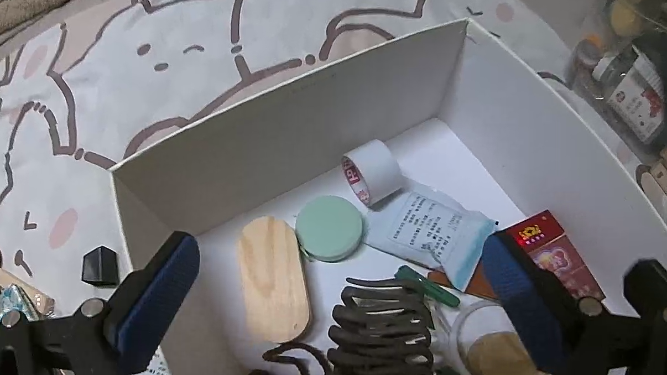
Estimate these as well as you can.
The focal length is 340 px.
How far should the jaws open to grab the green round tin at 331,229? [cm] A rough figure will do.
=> approx. 5 cm
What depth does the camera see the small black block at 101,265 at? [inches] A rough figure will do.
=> approx. 8 in
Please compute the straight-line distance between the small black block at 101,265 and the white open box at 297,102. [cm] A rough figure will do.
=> approx. 20 cm
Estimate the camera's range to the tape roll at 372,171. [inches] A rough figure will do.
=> approx. 9 in
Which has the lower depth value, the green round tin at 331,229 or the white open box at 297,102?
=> the white open box
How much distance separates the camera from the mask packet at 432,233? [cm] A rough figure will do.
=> approx. 23 cm
